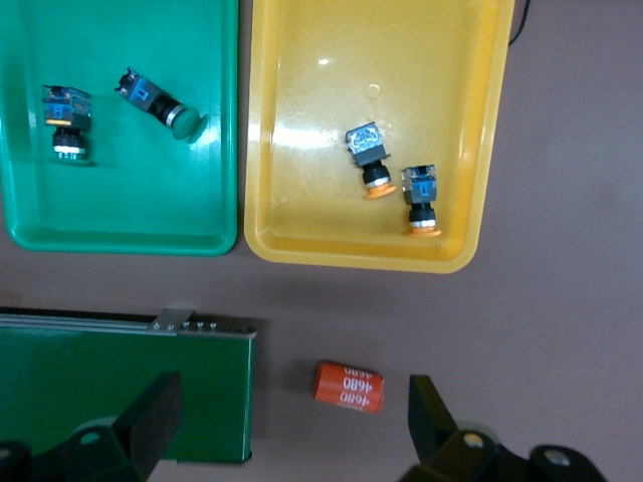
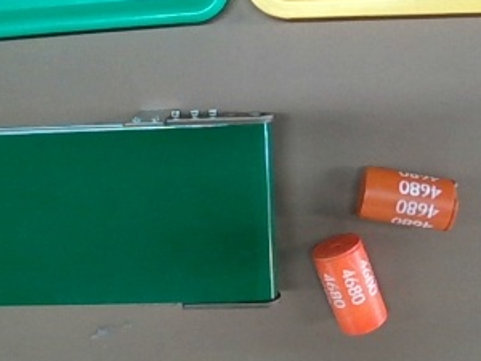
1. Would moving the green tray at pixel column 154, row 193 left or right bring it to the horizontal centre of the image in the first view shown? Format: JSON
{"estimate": "right"}
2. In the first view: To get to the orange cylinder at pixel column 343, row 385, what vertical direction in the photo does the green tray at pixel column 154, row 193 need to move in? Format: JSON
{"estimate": "down"}
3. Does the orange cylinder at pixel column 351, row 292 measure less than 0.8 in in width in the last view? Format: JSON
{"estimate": false}
